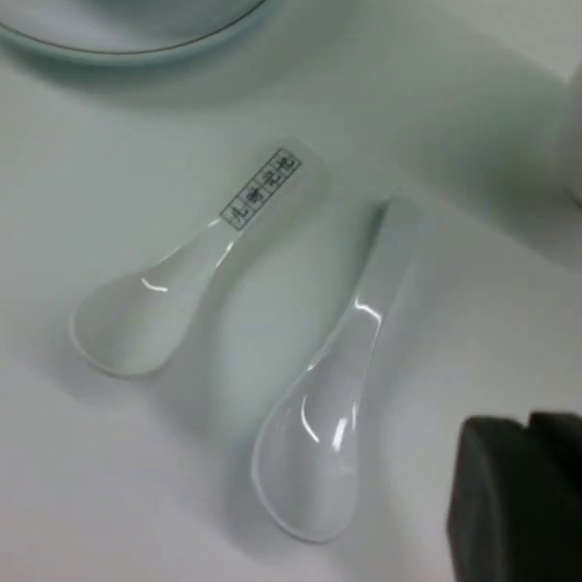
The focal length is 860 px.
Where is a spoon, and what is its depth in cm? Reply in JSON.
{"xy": [131, 321], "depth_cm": 32.0}
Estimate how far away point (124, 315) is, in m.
0.320
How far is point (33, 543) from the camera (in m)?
0.297
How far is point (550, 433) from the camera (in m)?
0.103
